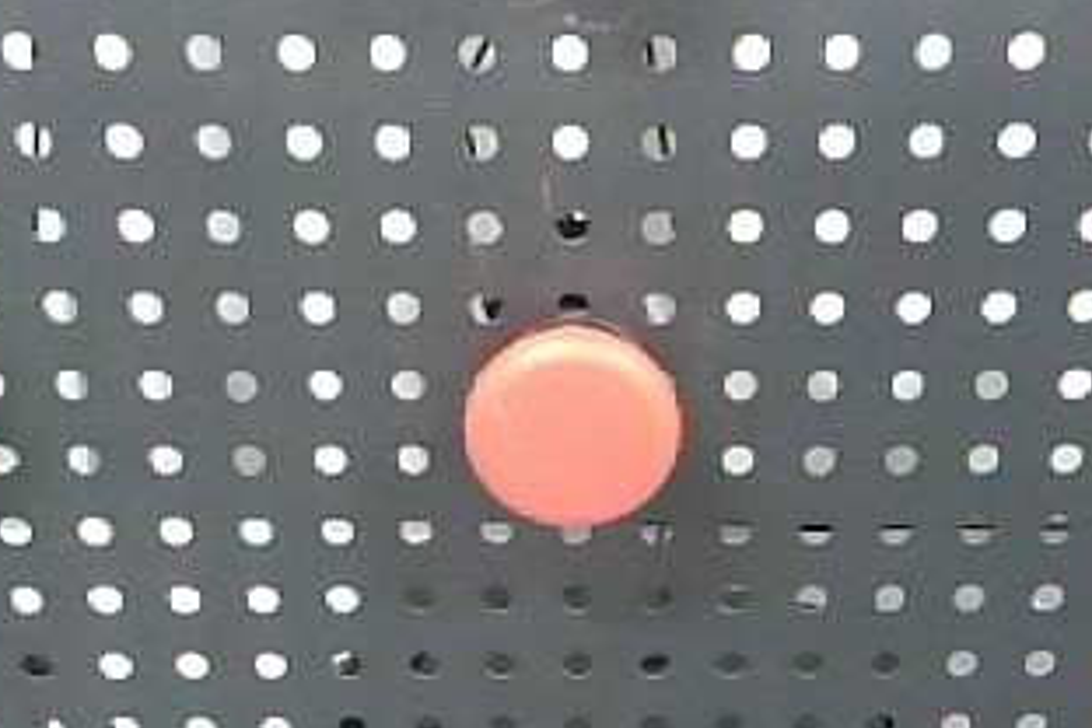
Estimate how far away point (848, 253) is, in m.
0.314
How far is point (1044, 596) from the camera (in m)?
0.346
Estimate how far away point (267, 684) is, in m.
0.355
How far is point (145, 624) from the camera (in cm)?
34.8
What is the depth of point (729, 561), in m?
0.343
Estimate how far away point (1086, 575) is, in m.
0.344
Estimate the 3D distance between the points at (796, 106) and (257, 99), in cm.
9.4
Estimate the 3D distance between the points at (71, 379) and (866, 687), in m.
0.169
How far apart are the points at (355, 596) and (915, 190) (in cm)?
13.6
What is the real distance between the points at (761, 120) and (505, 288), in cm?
5.6
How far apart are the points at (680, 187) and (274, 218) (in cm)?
7.3
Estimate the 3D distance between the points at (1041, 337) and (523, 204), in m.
0.099
